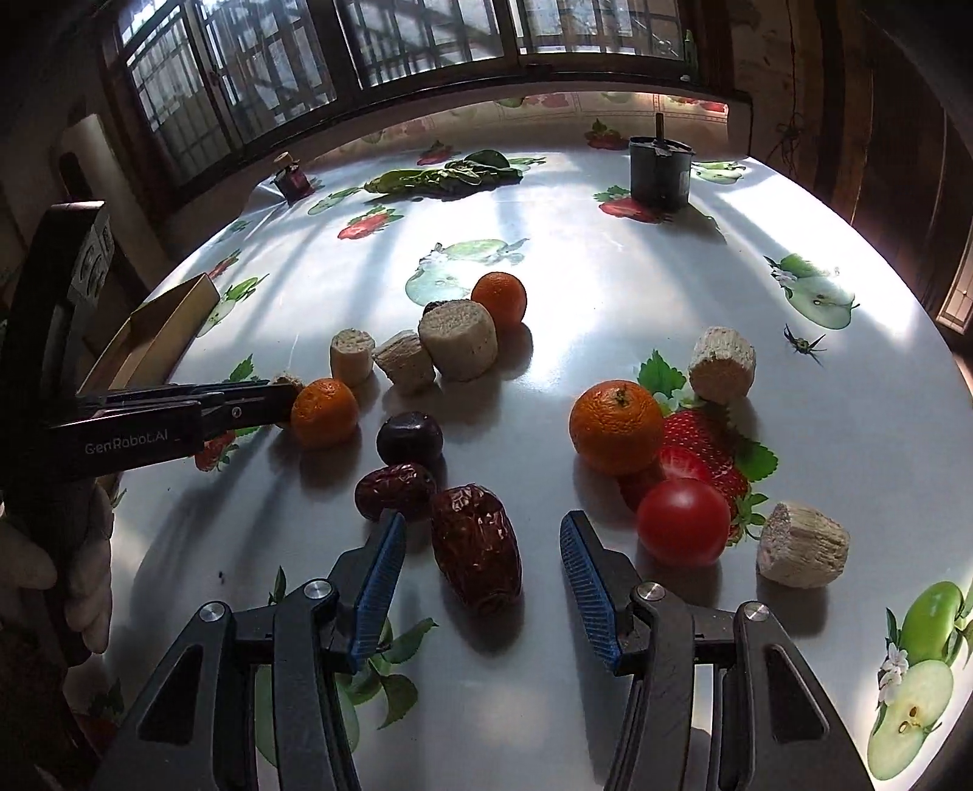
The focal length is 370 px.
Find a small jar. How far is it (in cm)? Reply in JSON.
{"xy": [292, 182], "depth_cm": 52.6}
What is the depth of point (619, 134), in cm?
40.8
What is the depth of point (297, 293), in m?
0.279
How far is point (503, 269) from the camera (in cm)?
23.4
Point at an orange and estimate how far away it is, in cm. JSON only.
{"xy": [616, 418], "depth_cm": 11.9}
